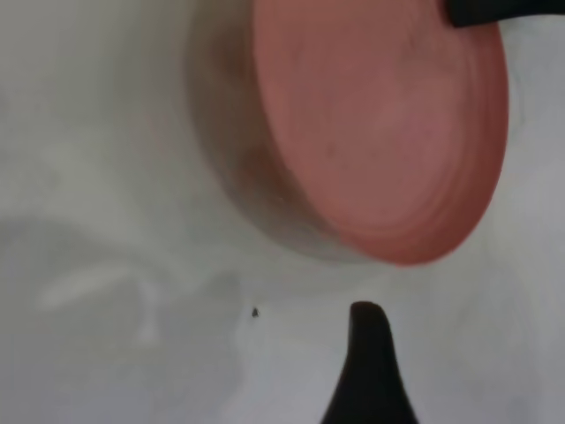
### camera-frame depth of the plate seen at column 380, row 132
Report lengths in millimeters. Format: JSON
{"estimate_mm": 316}

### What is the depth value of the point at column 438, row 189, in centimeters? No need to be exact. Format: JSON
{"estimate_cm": 33}

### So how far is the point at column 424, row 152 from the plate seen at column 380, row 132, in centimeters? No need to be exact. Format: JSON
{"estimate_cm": 4}

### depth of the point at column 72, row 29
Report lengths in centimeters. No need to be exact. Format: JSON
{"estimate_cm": 24}

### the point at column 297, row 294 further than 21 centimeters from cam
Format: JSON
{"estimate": true}

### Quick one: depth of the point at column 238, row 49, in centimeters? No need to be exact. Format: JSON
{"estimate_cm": 29}

